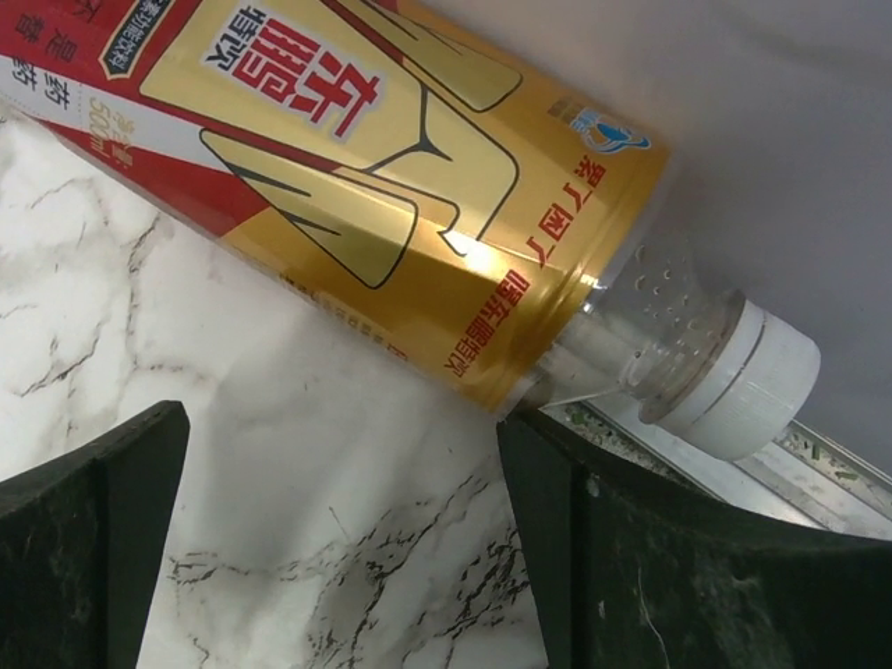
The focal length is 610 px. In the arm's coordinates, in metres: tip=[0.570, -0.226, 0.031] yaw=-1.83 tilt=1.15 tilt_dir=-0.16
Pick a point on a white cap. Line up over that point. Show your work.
White cap: pixel (767, 358)
Where the gripper would land: (350, 419)
Offset right in the picture ≈ 0.087 m
Offset up in the picture ≈ 0.003 m
Picture right, in the arm's axes = (cos(yaw), sin(yaw)) = (cos(-1.83), sin(-1.83)) = (-0.256, -0.967)
Picture up, in the arm's axes = (-sin(yaw), cos(yaw)) = (0.967, -0.256)
Move = offset right × picture right + offset up × picture up = 0.087 × (-0.256, -0.967) + 0.003 × (0.967, -0.256) = (-0.019, -0.085) m
New position = tip + move = (0.570, -0.226) + (-0.019, -0.085) = (0.551, -0.311) m
Distance to move = √((-0.019)² + (-0.085)²) = 0.087 m
Already lined up (within 0.02 m)? 0.087 ≥ 0.02, so no
